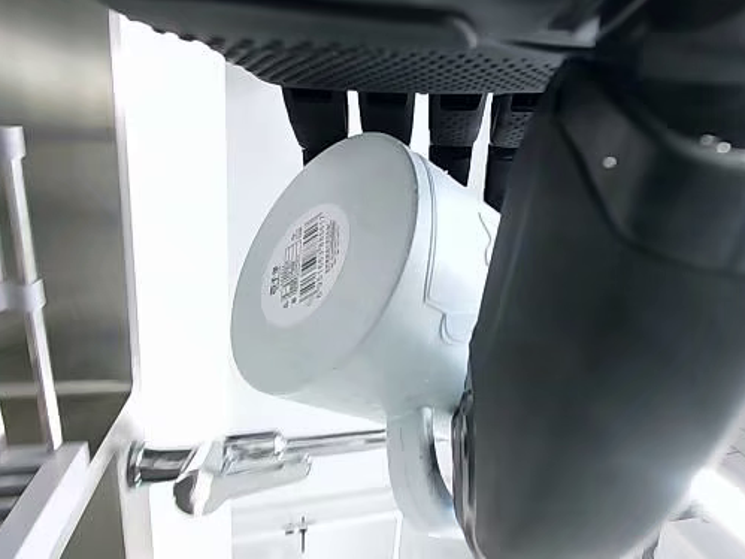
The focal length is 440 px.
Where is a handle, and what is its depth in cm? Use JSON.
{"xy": [420, 488], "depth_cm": 9.4}
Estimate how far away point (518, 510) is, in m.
0.065
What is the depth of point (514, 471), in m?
0.063
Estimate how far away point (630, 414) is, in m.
0.053
